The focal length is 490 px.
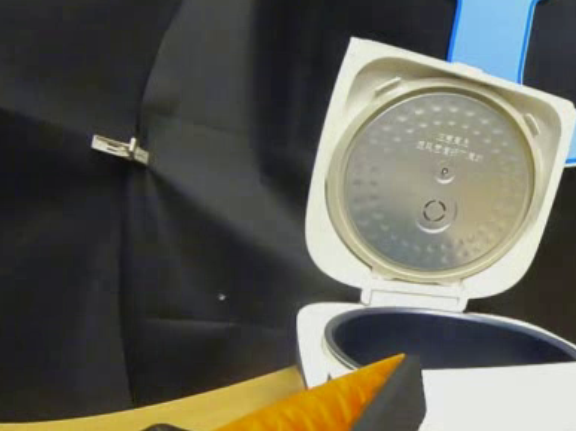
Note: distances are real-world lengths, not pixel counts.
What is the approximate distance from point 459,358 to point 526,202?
0.620 ft

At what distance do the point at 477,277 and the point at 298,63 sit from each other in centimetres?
52.2

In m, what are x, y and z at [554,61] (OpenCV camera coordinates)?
(0.336, -0.231, 0.516)

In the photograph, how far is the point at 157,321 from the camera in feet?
2.62

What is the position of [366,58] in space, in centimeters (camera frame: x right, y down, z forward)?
(6.0, -14.7, 37.8)

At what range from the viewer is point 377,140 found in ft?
1.33

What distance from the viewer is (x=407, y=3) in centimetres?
64.4

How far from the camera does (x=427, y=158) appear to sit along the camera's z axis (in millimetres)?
413

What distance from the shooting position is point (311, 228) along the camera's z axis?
0.42m

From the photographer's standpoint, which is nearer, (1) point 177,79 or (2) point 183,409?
(2) point 183,409

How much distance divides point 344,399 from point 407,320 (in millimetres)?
297

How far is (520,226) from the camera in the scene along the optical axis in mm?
432

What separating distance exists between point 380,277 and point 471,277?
94 millimetres

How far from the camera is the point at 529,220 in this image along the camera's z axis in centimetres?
43.0

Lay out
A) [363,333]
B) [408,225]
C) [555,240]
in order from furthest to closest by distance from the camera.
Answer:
[555,240] > [408,225] > [363,333]

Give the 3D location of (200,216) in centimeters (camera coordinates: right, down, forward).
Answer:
(-15.5, 0.5, 82.5)

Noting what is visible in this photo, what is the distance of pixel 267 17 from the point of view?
0.82 meters

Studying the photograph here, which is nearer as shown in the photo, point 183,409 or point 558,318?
point 183,409

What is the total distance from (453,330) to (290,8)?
0.67 meters

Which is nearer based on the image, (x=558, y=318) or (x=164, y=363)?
(x=558, y=318)

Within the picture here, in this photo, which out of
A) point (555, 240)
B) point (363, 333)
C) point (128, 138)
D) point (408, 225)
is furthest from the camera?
point (128, 138)

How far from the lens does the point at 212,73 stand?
833 millimetres

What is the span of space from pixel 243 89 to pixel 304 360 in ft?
2.14
